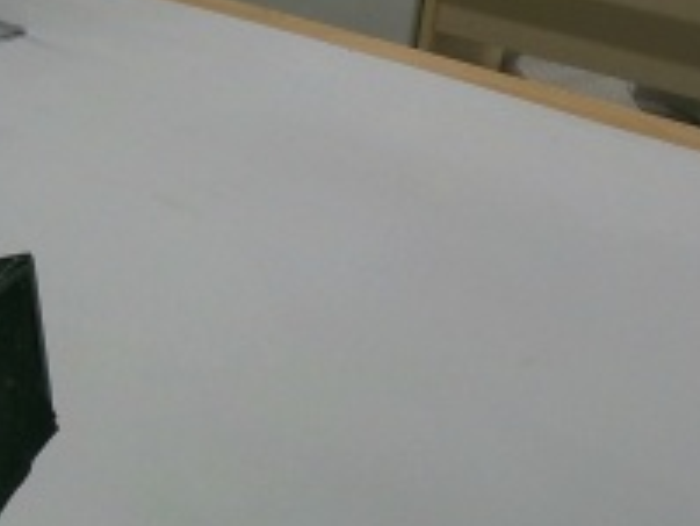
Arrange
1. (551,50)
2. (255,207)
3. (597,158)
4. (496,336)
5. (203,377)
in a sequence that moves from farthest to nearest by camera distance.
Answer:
(551,50) > (597,158) > (255,207) > (496,336) > (203,377)

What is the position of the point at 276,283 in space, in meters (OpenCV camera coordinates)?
(-0.025, 0.007, 0.264)

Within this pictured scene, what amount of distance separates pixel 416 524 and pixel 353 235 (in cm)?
13.2

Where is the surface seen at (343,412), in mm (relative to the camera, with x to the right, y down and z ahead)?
(-2, 42, 217)

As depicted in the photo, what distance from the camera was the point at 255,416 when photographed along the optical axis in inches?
8.36

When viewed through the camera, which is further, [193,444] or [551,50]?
[551,50]

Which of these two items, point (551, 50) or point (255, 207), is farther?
point (551, 50)

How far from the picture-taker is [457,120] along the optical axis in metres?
0.399

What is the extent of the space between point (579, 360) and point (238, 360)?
10.9cm

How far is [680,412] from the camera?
0.756ft

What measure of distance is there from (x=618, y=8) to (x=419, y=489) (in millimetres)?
1353

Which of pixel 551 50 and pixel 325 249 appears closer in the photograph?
pixel 325 249

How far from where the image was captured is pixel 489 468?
205mm

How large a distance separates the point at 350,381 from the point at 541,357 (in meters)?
0.064

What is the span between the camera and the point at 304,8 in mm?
1620

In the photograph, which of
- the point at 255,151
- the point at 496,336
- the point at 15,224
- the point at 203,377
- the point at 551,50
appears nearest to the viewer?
the point at 203,377

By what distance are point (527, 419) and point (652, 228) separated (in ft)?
0.459

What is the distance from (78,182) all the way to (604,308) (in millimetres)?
210

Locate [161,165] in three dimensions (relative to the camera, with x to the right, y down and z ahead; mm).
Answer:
(-82, -43, 327)

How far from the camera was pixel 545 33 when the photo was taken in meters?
1.444

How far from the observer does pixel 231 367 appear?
228mm

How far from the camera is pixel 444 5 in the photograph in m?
1.514

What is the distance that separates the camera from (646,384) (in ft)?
0.787
